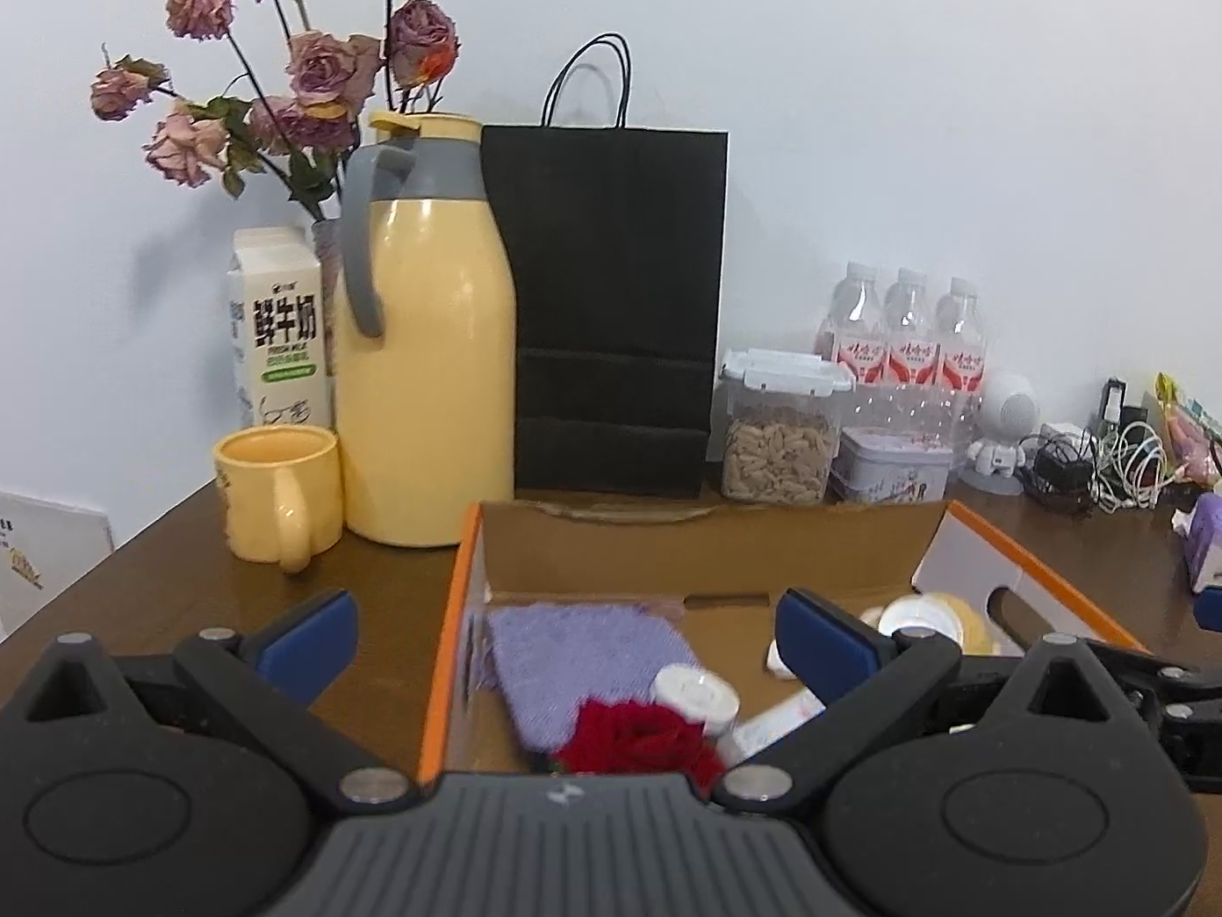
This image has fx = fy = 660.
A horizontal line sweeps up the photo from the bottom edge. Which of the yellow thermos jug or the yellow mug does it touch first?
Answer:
the yellow mug
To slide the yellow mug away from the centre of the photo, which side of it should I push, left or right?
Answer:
right
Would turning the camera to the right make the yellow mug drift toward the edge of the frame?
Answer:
yes
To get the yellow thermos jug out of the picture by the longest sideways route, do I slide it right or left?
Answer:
right
